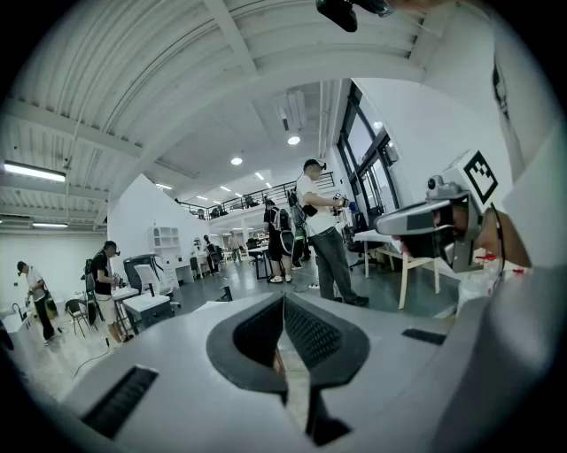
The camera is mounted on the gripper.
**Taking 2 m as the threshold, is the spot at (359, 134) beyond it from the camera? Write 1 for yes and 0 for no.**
1

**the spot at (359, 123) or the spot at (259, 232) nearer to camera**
The spot at (359, 123) is closer to the camera.

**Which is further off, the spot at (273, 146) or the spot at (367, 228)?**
the spot at (273, 146)

